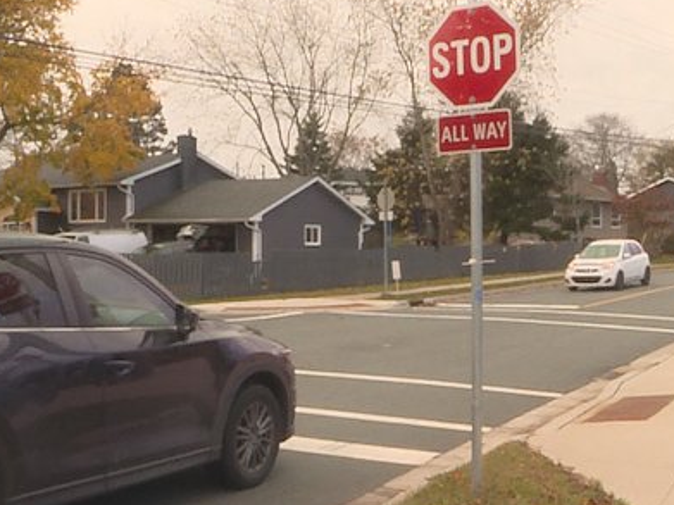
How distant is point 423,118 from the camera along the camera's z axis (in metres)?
48.0

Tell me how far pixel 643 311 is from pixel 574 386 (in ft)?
37.5

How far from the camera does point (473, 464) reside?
6086 millimetres

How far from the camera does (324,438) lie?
28.7ft

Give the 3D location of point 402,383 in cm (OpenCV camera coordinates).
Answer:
(77, 155, 1200)

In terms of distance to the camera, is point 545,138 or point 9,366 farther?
point 545,138

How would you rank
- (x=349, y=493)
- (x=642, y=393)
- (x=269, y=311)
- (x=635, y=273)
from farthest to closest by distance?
(x=635, y=273) > (x=269, y=311) > (x=642, y=393) > (x=349, y=493)

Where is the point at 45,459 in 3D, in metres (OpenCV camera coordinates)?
(-1.48, 1.05, 5.13)

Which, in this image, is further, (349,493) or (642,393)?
(642,393)

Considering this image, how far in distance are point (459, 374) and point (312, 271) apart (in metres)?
21.8

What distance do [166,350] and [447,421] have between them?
172 inches

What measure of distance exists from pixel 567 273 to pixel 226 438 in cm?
2592

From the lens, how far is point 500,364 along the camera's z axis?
1382cm

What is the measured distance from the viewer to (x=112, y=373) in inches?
218

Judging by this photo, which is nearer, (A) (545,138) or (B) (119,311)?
(B) (119,311)

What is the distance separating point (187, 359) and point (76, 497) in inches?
43.6

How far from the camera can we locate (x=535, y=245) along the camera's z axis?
5113cm

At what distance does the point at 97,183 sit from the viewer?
4223 centimetres

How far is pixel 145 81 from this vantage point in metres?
37.3

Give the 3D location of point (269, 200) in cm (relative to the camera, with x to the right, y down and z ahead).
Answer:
(-275, -211, 4139)

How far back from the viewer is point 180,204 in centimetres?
4356

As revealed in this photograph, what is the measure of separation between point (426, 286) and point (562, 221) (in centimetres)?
3139

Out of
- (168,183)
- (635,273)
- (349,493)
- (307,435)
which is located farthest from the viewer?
(168,183)
